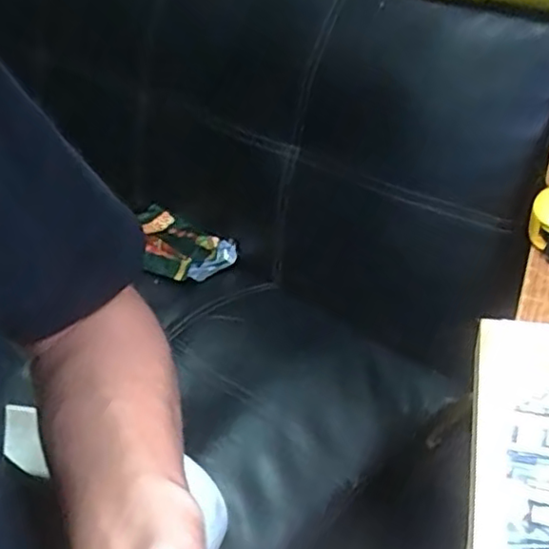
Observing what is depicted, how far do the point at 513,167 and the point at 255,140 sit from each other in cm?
45.1

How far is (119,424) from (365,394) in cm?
55.7

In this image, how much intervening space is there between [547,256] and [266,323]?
1.788ft

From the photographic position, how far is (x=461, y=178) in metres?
0.803

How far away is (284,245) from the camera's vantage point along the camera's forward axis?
3.755 ft

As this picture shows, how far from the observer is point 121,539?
0.263m

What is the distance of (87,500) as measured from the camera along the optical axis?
290 mm

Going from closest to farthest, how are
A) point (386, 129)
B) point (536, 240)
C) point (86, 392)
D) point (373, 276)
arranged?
1. point (86, 392)
2. point (536, 240)
3. point (386, 129)
4. point (373, 276)

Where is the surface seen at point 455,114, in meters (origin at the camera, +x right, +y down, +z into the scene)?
(0.236, -0.208, 0.816)

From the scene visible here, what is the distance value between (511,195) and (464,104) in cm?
14.6

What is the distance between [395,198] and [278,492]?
0.405m

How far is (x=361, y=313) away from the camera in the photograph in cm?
113.2

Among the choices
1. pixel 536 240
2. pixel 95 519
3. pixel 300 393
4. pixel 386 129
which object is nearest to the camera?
pixel 95 519

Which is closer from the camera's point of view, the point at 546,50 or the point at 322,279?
the point at 546,50

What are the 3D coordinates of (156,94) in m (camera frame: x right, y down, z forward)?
(-0.228, -0.354, 1.313)

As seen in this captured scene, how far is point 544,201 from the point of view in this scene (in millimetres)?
441

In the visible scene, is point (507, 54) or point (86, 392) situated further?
point (507, 54)

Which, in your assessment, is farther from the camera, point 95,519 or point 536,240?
point 536,240

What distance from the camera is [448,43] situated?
82.1 cm

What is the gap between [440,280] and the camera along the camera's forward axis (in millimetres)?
945

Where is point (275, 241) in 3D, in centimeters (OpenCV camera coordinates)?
(0.4, -6.0, 117.0)

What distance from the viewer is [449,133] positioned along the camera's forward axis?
0.824 metres

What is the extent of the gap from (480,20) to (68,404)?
0.670 meters
